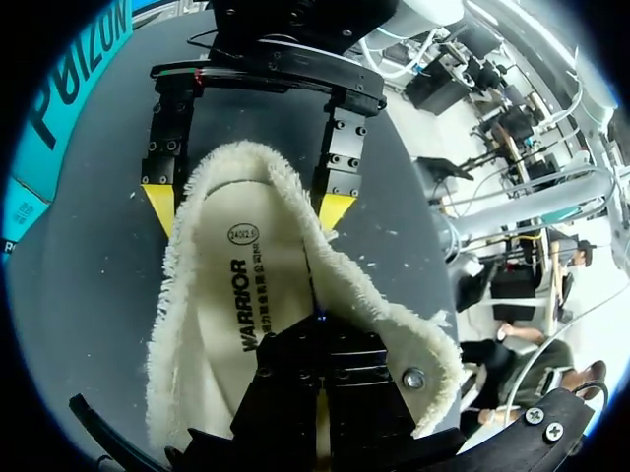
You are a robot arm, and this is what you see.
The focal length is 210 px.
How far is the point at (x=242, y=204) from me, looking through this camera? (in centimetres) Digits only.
10.7
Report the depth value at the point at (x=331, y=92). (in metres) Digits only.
0.094
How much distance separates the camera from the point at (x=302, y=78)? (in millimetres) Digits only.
80
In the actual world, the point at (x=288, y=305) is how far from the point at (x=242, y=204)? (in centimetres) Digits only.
6.0
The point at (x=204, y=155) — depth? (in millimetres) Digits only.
127
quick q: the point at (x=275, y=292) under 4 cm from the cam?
no
